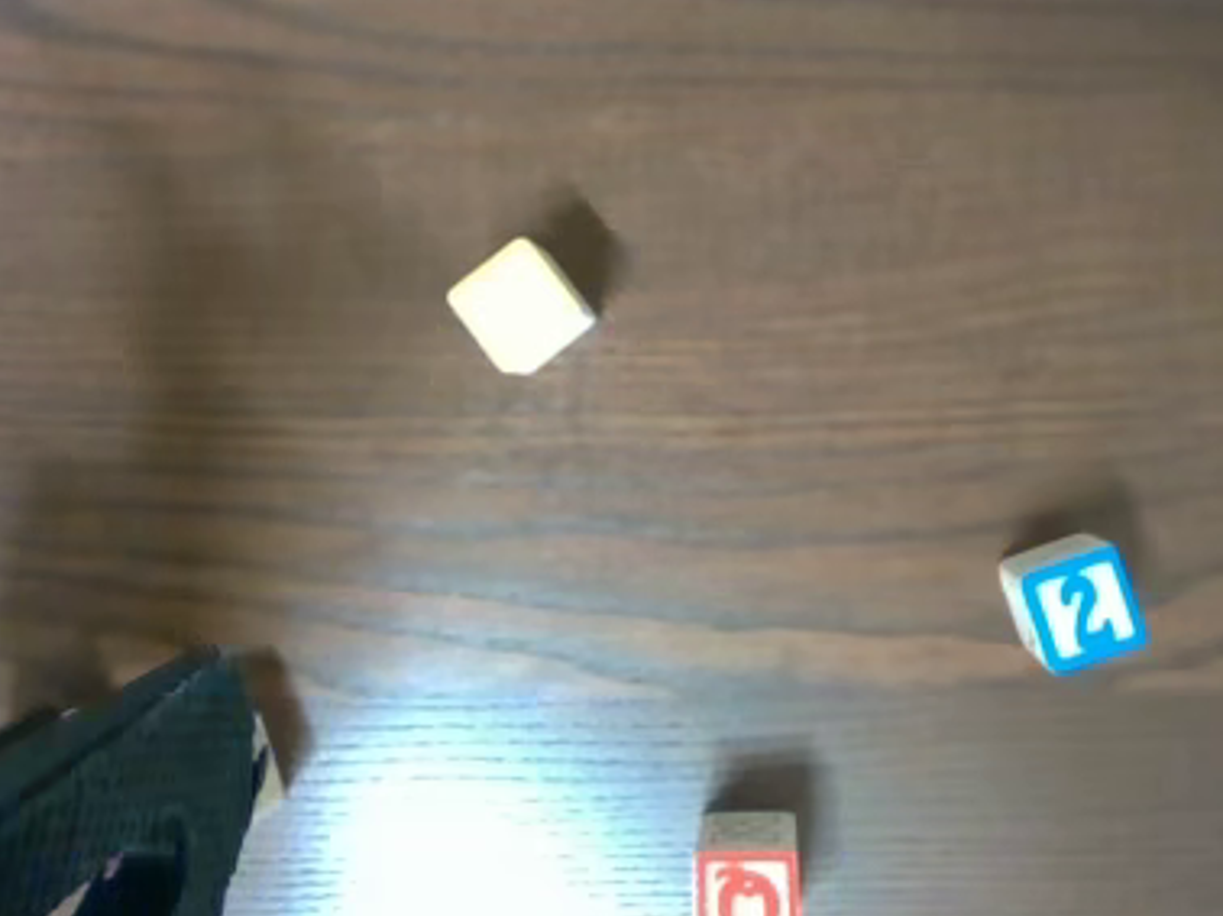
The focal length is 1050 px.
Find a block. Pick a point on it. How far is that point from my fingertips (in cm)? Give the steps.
Where the fingertips would meet: pixel (732, 728), depth ≈ 9.5 cm
Block: pixel (1072, 600), depth ≈ 29.9 cm
Forward = object depth - fingertip depth = 29.9 - 9.5 = 20.4 cm
Right of the fingertips ≈ 9.7 cm
Down from the fingertips ≈ 3.9 cm
Distance = sqrt(forward^2 + right^2 + down^2) = sqrt(20.4^2 + 9.7^2 + 3.9^2) = 22.9 cm
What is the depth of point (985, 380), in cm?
33.5
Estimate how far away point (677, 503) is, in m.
0.336
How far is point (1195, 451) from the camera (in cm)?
33.1
